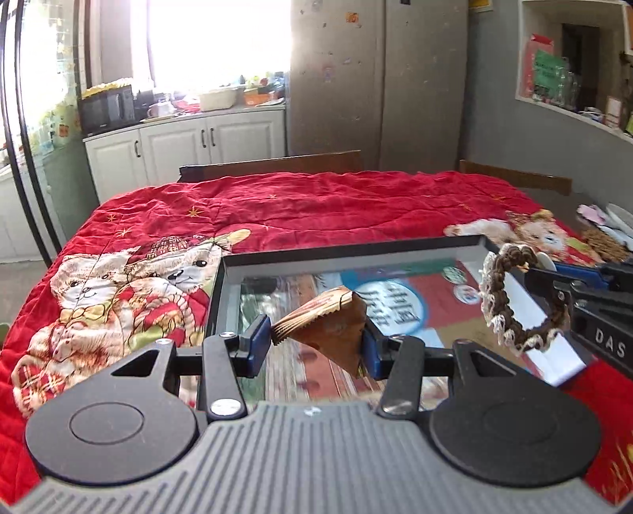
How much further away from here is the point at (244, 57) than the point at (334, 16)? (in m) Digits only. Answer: 0.696
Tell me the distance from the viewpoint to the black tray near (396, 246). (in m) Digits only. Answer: 0.317
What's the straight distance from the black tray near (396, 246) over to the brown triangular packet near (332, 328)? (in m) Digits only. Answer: 0.205
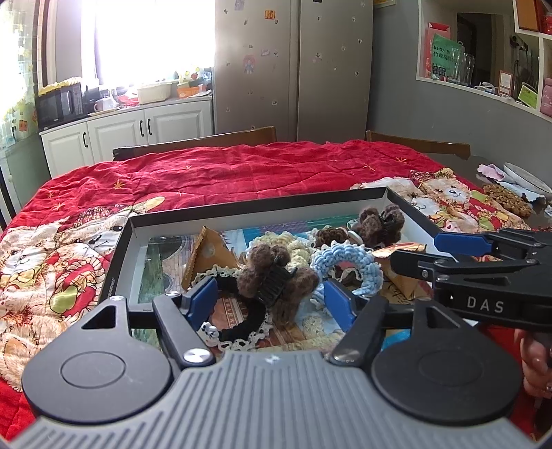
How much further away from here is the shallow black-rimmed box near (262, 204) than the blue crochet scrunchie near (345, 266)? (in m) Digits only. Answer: 0.065
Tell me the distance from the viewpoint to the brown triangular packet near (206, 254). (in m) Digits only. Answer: 0.199
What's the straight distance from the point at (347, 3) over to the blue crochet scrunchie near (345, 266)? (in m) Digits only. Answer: 1.528
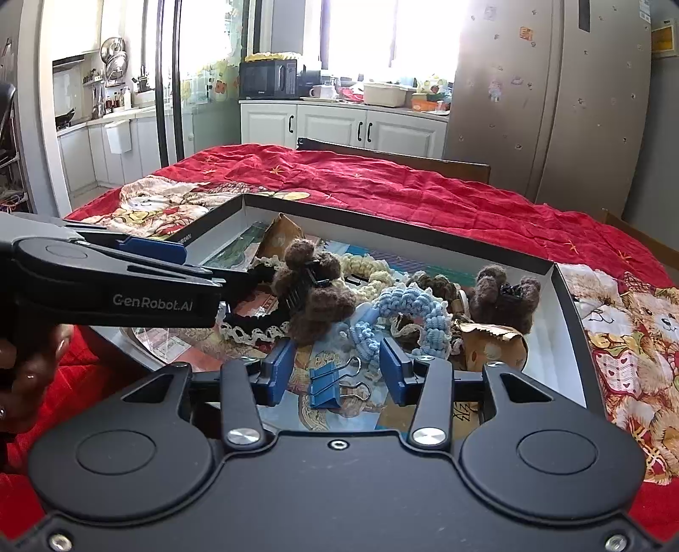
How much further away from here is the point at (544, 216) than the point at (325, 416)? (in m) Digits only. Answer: 0.274
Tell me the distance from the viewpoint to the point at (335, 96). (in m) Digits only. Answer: 1.718
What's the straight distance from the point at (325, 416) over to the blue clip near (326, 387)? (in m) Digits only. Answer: 0.016
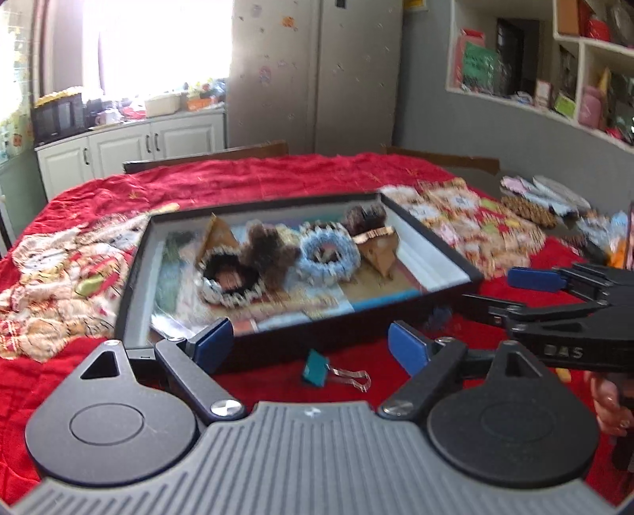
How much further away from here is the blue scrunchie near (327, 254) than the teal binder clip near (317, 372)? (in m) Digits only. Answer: 0.107
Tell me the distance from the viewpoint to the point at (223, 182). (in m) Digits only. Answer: 0.506
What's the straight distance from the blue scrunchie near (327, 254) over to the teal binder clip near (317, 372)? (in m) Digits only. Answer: 0.136
